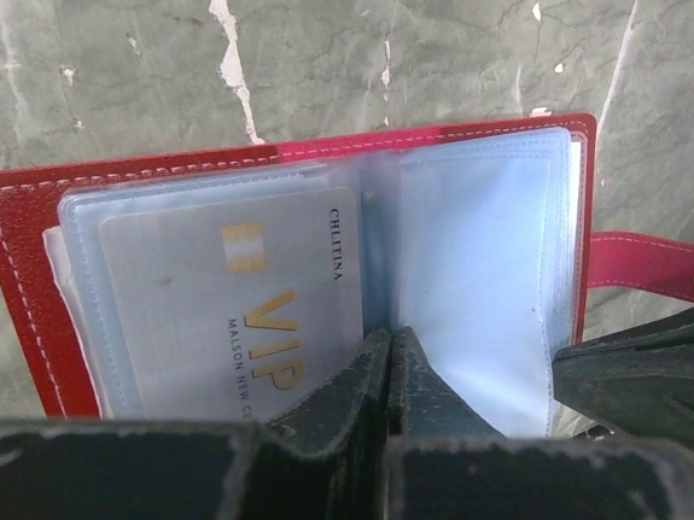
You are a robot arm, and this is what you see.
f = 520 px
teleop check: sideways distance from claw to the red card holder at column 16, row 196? It's 0.071 m to the left.
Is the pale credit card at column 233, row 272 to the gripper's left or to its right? Going by the photo, left.
